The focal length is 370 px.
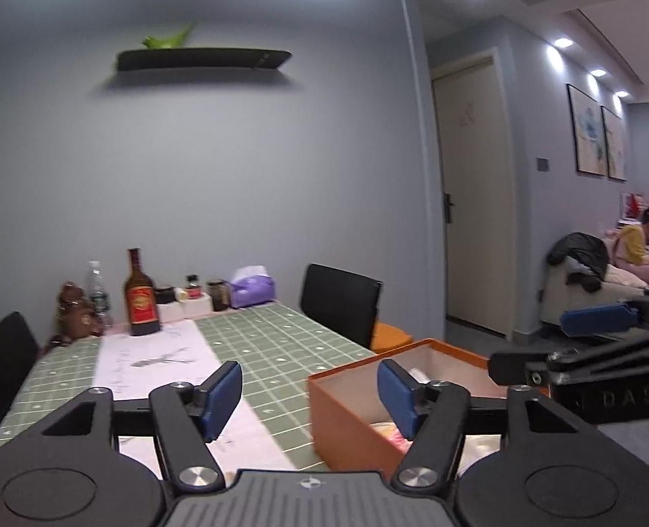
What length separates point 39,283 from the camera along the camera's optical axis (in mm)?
951

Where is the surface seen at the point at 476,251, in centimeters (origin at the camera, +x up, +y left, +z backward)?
(10.0, -119.8, -277.6)

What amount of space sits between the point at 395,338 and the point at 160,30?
139.5 cm

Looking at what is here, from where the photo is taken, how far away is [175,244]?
117.4 centimetres

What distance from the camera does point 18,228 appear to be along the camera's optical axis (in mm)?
900

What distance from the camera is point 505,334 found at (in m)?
2.569

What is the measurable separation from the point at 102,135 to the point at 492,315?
2741 mm

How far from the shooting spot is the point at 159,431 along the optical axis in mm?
72

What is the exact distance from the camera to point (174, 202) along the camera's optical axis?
1159 mm

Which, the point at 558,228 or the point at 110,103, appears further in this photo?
the point at 558,228

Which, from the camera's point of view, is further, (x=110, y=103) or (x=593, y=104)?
(x=593, y=104)

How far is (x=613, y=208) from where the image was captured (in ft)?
9.796

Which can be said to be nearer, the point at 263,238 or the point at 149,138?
the point at 149,138

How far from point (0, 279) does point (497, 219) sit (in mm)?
2882

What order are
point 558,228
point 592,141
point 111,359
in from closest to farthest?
point 111,359 → point 558,228 → point 592,141

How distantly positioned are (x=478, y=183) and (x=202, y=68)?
7.285 ft

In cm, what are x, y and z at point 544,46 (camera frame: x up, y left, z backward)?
(177.4, -179.3, -226.4)

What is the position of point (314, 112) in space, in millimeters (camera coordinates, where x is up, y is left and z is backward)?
(588, 33, -1374)

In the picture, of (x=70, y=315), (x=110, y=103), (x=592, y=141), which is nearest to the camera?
(x=70, y=315)

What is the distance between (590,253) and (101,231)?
9.441ft

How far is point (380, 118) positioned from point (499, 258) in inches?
62.89

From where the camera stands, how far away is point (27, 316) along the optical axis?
3.056ft

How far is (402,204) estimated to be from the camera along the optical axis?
5.298 ft
